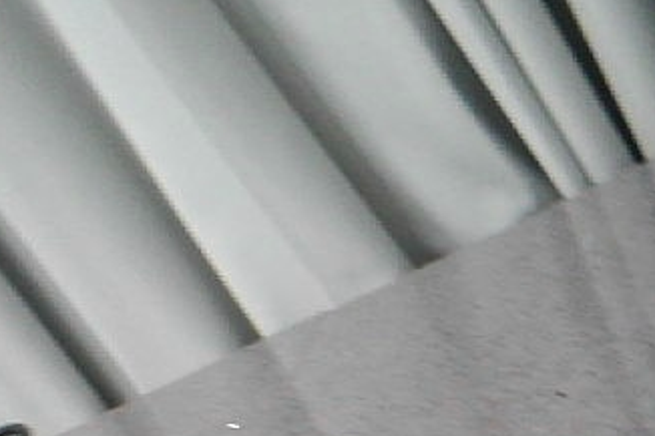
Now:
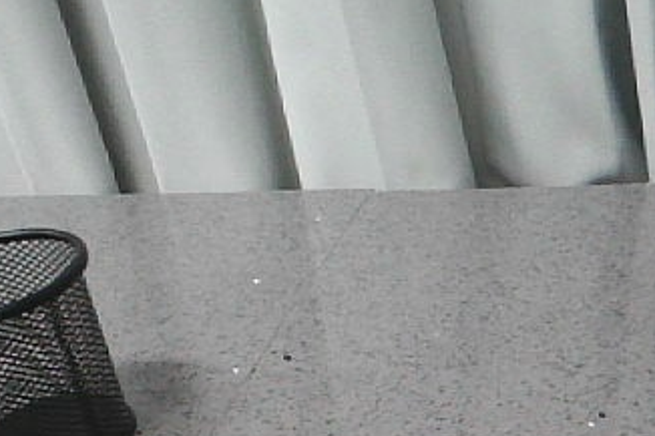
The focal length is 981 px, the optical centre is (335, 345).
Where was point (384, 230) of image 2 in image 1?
[339, 336]
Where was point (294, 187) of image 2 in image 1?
[256, 339]
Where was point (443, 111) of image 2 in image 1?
[354, 214]
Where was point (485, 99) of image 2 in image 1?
[390, 191]
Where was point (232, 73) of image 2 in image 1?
[161, 260]
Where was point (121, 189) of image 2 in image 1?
[109, 407]
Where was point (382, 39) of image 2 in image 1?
[272, 173]
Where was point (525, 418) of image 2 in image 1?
[489, 427]
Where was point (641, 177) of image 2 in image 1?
[556, 199]
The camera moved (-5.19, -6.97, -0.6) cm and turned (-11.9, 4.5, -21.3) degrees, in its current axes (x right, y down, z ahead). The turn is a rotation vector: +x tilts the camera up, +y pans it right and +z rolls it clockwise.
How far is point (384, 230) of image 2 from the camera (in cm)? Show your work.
In image 1: (339, 336)
Lens distortion: small
With the camera's turn undone = (339, 336) rotated by (11.9, -4.5, 21.3) degrees = (304, 121)
Shift in y = 121 - 230 = -109 px
Pixels from centre = 121 - 345 = -224 px
Depth = (focal length * move down - pixels from centre * move ahead) / shift = (981 * (-6.97) - (-224) * (-0.6)) / (-109) = (-6837.57 - 134.4) / (-109) = -6971.97 / (-109) = 64.0 cm
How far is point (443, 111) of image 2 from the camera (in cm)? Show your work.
In image 1: (354, 214)
Lens distortion: small
With the camera's turn undone = (354, 214) rotated by (11.9, -4.5, 21.3) degrees = (365, 5)
Shift in y = 5 - 111 = -106 px
Pixels from centre = 5 - 345 = -340 px
Depth = (focal length * move down - pixels from centre * move ahead) / shift = (981 * (-6.97) - (-340) * (-0.6)) / (-106) = (-6837.57 - 204) / (-106) = -7041.57 / (-106) = 66.4 cm
